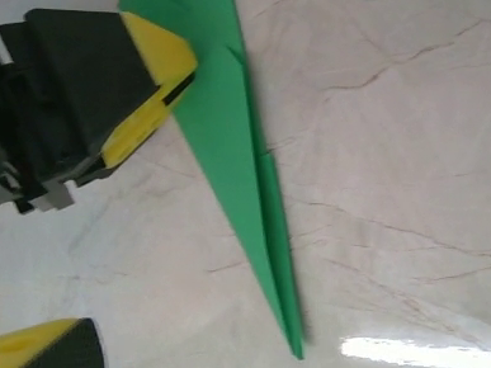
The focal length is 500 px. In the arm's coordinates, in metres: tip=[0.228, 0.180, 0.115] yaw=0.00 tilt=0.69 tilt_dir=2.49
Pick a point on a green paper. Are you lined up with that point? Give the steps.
Green paper: pixel (217, 113)
Going straight down, the gripper lands at: (477, 232)
Offset right in the image: about -0.124 m
Offset up in the image: about 0.046 m
Image right, in the arm's axes = (cos(yaw), sin(yaw)) = (cos(0.00), sin(0.00)) = (1.000, 0.000)
Image up, in the arm's axes = (-sin(yaw), cos(yaw)) = (0.000, 1.000)
Move = offset right * image right + offset up * image up = -0.124 * (1.000, 0.000) + 0.046 * (0.000, 1.000) = (-0.124, 0.046) m
Goal = tip + move = (0.228, 0.180) + (-0.124, 0.046) = (0.104, 0.226) m
Length of the move = sqrt((-0.124)^2 + 0.046^2) = 0.132 m
Lined up (within 0.02 m)? 0.132 >= 0.02, so no
